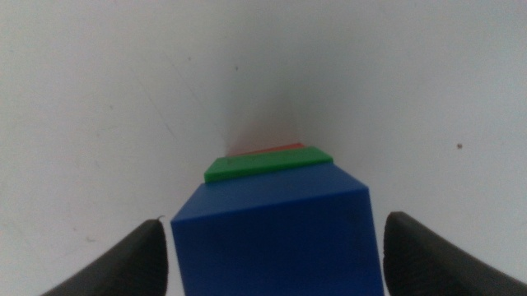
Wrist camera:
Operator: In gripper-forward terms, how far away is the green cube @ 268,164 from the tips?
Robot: ~0.071 metres
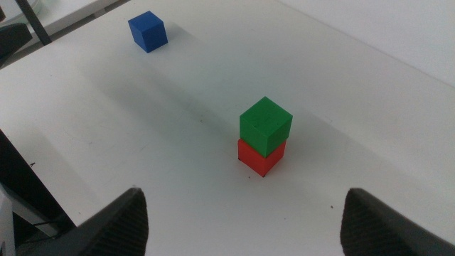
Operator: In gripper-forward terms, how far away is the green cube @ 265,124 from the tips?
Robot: ~0.284 metres
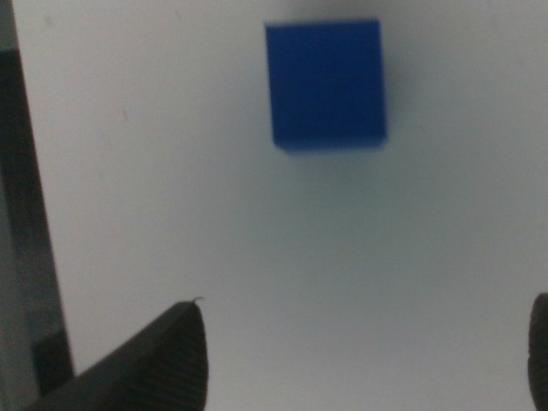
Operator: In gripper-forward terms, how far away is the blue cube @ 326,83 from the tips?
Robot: ~0.131 metres
